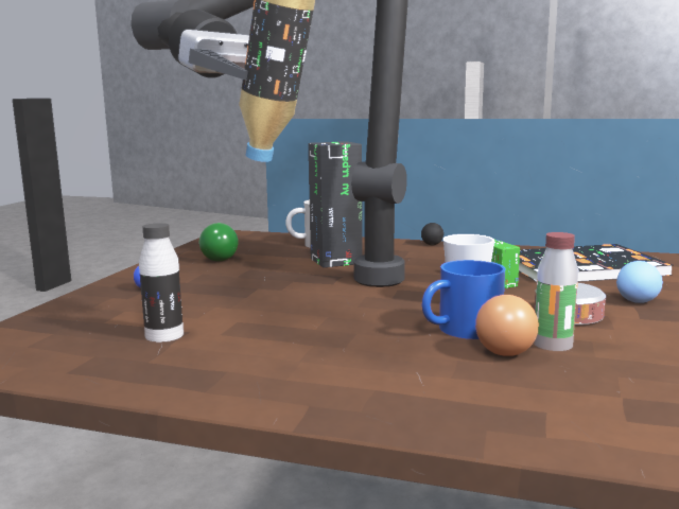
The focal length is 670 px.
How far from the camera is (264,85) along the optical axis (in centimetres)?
68.8

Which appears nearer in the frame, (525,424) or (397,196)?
(525,424)

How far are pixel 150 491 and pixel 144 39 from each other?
124.6 centimetres

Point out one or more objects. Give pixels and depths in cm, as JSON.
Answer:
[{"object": "bottle", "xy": [556, 293], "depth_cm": 72.9}, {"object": "ball", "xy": [432, 233], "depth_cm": 123.4}]

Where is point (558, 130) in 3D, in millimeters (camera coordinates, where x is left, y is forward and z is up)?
(-480, 1458, 271)

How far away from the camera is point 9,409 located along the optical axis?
2.181 ft

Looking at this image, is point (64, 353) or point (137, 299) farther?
point (137, 299)

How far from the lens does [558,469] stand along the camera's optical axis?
0.513 m

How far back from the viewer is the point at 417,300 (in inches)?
36.55

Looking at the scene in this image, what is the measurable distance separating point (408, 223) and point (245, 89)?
37.34 inches

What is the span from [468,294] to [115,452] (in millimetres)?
1464

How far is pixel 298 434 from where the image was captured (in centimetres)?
57.2

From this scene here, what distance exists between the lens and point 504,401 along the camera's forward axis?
625mm

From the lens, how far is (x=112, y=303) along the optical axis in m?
0.931

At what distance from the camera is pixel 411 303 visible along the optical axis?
915 mm

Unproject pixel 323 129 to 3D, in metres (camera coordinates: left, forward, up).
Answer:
(0.040, 1.615, 0.302)

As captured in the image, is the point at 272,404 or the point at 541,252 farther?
the point at 541,252

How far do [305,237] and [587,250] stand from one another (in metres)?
0.502
